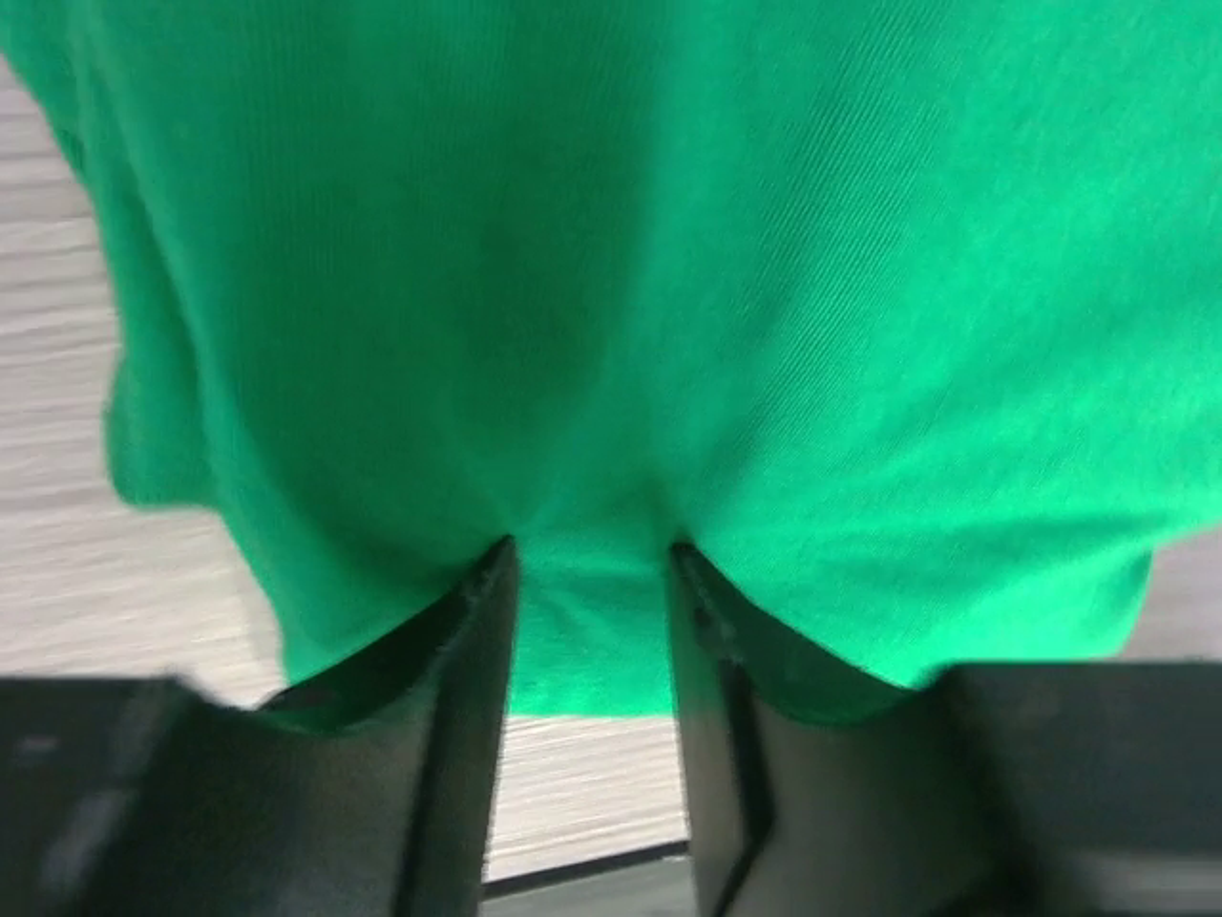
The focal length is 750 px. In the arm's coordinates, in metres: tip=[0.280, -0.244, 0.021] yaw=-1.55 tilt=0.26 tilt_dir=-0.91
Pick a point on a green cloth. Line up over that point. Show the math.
Green cloth: pixel (829, 291)
Where the gripper would land: (595, 554)
Gap right in the picture ≈ 0.036 m
Gap up in the picture ≈ 0.056 m
Picture right, in the arm's axes = (cos(yaw), sin(yaw)) = (cos(-1.55), sin(-1.55)) = (0.021, -1.000)
Picture up, in the arm's axes = (-sin(yaw), cos(yaw)) = (1.000, 0.021)
Move = gap right × picture right + gap up × picture up = 0.036 × (0.021, -1.000) + 0.056 × (1.000, 0.021) = (0.057, -0.035) m
Target = tip + move = (0.280, -0.244) + (0.057, -0.035) = (0.337, -0.279) m
Distance to move = √(0.057² + (-0.035)²) = 0.067 m
Lined up to begin with (within 0.02 m)? 0.067 ≥ 0.02, so no
